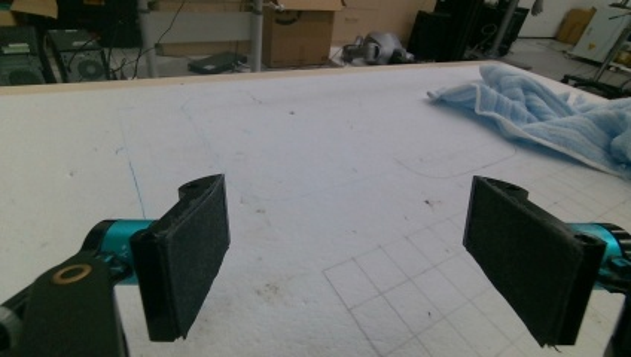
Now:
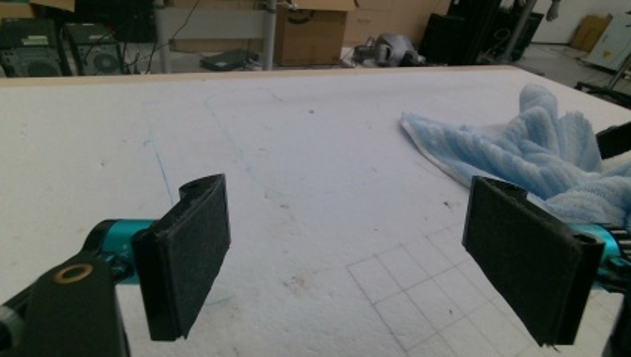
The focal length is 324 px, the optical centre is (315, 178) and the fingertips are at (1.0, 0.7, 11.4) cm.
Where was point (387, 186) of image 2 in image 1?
[367, 187]
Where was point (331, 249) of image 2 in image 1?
[307, 253]
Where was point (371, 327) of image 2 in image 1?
[346, 334]
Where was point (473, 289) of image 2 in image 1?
[453, 289]
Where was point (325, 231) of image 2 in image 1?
[301, 235]
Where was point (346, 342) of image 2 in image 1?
[319, 351]
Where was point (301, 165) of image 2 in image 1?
[279, 168]
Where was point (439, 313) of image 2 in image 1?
[418, 315]
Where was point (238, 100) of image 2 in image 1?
[217, 103]
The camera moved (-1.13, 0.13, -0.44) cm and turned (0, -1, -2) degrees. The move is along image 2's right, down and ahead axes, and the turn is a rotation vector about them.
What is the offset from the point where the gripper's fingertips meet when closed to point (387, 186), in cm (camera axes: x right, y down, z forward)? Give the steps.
In image 1: (367, 187)
Lens distortion: small
With the camera's turn undone = (367, 187) rotated by (0, 1, 2) degrees = (372, 189)
Shift in x = 372 - 387 = -15 px
Pixels from centre = 372 - 315 = 57 px
Depth = (focal length × move right - pixels from centre × move ahead) / shift = (324 × (-1.13) - 57 × (-0.44)) / (-15) = (-366.12 - (-25.08)) / (-15) = -341.04 / (-15) = 22.7 cm
Right of the camera = (x - centre x) × depth / focal length = (387 - 315) × 22.7 / 324 = 5.0 cm
Down from the camera = (y - centre y) × depth / focal length = (186 - 178) × 22.7 / 324 = 0.6 cm
Offset = (right, down, depth) - fingertips = (5.0, 0.6, 22.7) - (1.0, 0.7, 11.4) = (4.0, -0.1, 11.3) cm
Between the fingers? no
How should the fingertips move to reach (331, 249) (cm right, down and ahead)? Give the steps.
In image 1: (307, 253)
Lens distortion: small
With the camera's turn undone = (307, 253) rotated by (0, 1, 2) degrees = (310, 253)
Shift in x = 310 - 331 = -21 px
Pixels from centre = 310 - 315 = -5 px
Depth = (focal length × move right - pixels from centre × move ahead) / shift = (324 × (-1.13) - (-5) × (-0.44)) / (-21) = (-366.12 - 2.2) / (-21) = -368.32 / (-21) = 17.5 cm
Right of the camera = (x - centre x) × depth / focal length = (331 - 315) × 17.5 / 324 = 0.9 cm
Down from the camera = (y - centre y) × depth / focal length = (249 - 178) × 17.5 / 324 = 3.8 cm
Offset = (right, down, depth) - fingertips = (0.9, 3.8, 17.5) - (1.0, 0.7, 11.4) = (-0.1, 3.1, 6.1) cm
Between the fingers? no
